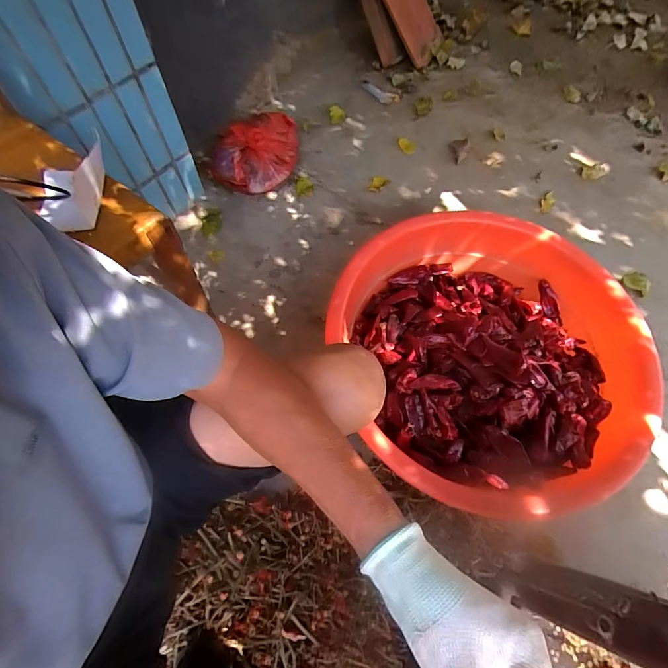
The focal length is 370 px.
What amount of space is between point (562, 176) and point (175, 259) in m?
1.07

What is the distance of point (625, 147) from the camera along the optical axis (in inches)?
43.53

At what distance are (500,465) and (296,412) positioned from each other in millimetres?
452

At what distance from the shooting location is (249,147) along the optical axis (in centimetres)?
102.3

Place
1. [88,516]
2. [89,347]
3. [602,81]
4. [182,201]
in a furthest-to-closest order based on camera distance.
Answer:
[602,81] → [182,201] → [88,516] → [89,347]

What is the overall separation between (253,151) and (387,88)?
1.809 feet

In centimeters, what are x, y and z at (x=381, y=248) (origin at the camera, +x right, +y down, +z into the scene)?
(9.4, -17.1, 74.5)

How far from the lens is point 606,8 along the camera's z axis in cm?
129.9

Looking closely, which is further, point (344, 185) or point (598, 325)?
point (344, 185)

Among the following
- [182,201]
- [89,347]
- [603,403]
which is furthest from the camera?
[182,201]

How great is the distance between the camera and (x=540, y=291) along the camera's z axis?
812 mm

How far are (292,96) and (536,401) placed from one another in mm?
1139

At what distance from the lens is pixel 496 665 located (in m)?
0.21

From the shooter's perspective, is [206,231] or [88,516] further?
[206,231]

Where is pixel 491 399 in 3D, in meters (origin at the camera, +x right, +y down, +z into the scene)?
(0.263, 0.109, 0.624)

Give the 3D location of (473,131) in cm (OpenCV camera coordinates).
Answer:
(41.6, -60.5, 111.5)

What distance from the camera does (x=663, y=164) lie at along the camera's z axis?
109.0cm

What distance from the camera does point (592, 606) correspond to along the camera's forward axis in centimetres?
26.0

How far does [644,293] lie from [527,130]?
0.59m

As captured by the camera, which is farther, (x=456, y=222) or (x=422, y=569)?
(x=456, y=222)

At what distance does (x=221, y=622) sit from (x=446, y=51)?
163.2cm

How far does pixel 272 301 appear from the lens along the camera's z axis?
94.2cm

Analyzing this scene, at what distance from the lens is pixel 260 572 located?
63.3 centimetres
